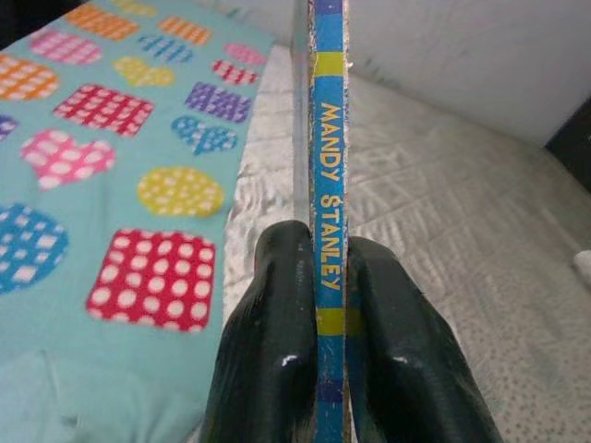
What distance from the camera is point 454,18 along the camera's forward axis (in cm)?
124.6

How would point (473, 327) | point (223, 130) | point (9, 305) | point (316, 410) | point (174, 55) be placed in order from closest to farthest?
1. point (316, 410)
2. point (9, 305)
3. point (473, 327)
4. point (223, 130)
5. point (174, 55)

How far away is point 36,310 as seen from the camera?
37.8 centimetres

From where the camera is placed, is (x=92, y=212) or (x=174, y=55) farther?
(x=174, y=55)

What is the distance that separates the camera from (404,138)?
1.07m

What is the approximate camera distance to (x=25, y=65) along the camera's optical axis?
668mm

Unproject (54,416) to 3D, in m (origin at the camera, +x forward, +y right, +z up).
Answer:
(0.316, -0.206, -0.165)

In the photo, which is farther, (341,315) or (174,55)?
(174,55)

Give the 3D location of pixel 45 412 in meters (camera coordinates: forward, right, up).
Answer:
(0.316, -0.214, -0.161)

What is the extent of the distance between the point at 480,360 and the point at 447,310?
0.09 meters

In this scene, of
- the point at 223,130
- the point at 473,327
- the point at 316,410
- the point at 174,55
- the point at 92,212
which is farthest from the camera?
the point at 174,55

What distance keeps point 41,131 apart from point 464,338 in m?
0.72

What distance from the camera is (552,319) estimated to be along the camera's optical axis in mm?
698

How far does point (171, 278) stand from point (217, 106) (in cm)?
47.4

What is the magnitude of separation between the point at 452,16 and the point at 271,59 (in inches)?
25.01

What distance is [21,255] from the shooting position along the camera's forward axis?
41.6 centimetres

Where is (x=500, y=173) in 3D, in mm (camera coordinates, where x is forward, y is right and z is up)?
(1159, 624, 150)

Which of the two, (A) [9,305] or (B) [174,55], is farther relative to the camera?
(B) [174,55]

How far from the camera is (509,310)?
0.67m

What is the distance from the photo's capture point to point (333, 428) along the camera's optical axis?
76 mm

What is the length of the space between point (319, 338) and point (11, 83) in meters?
0.77

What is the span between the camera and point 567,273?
0.85m

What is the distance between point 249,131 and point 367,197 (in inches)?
11.17
